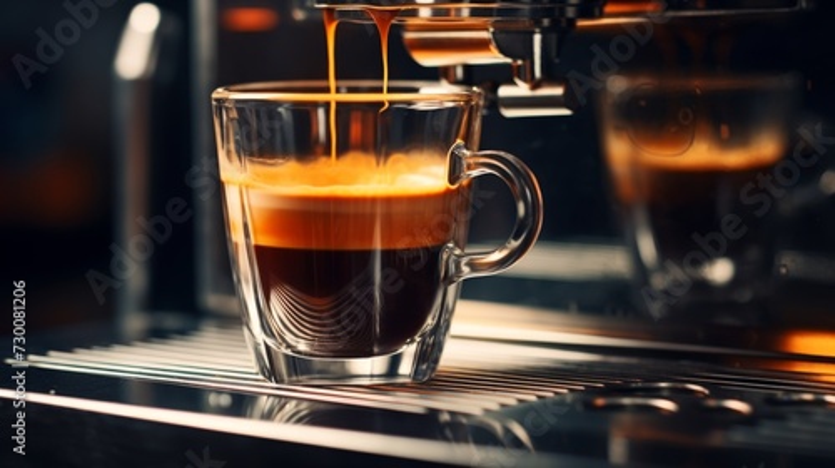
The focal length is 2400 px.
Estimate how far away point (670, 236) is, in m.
0.618
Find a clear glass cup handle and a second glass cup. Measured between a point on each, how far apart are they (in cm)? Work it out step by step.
Clear glass cup handle: pixel (523, 209), depth ~ 58.5 cm
Second glass cup: pixel (356, 223), depth ~ 56.9 cm
Gap in the image plane ~ 4.0 cm
Depth gap = 58.5 - 56.9 = 1.6 cm
Straight-line distance = sqrt(gap in the image plane**2 + depth gap**2) = sqrt(4.0**2 + 1.6**2) = 4.3 cm
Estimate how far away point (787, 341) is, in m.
0.602
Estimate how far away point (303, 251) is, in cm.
57.4
